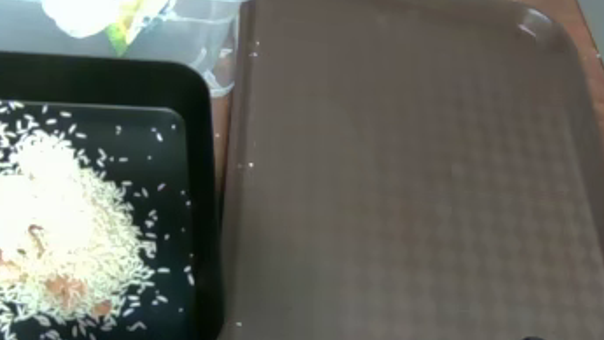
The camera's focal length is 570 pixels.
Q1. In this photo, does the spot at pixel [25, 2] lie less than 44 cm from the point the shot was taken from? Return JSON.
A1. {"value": true}

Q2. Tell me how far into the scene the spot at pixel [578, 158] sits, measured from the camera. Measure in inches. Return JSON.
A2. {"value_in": 19.1}

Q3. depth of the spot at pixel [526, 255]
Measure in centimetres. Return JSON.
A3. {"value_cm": 42.3}

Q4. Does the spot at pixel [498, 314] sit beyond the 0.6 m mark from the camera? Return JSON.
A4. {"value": false}

